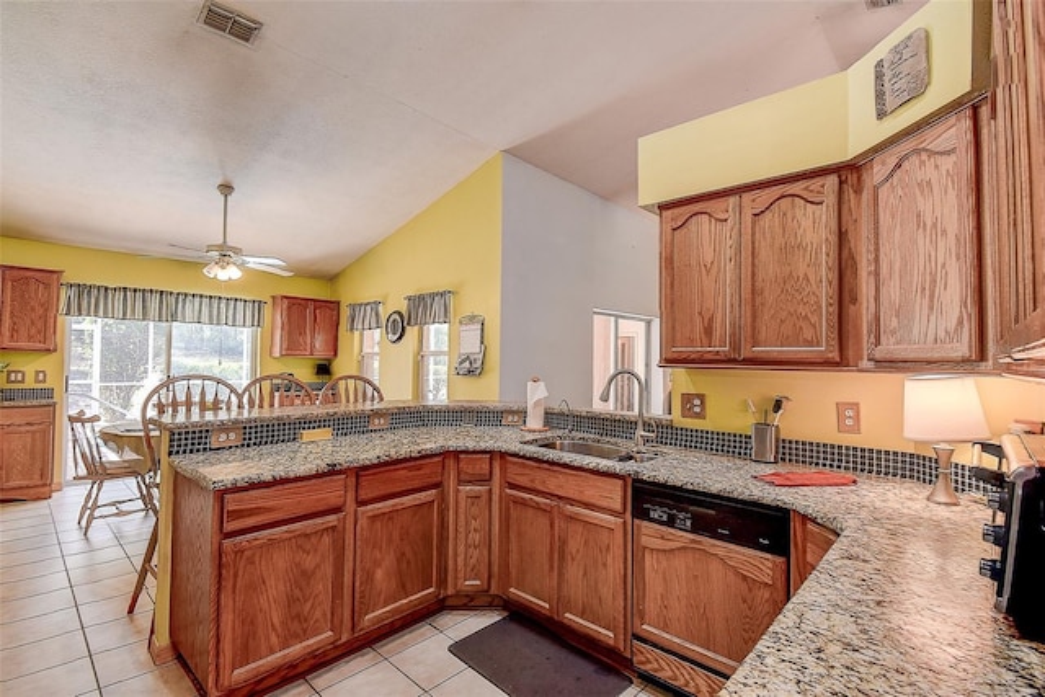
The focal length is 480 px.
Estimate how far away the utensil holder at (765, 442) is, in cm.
218.2
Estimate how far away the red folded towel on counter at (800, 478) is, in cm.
188.1
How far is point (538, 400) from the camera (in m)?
2.955
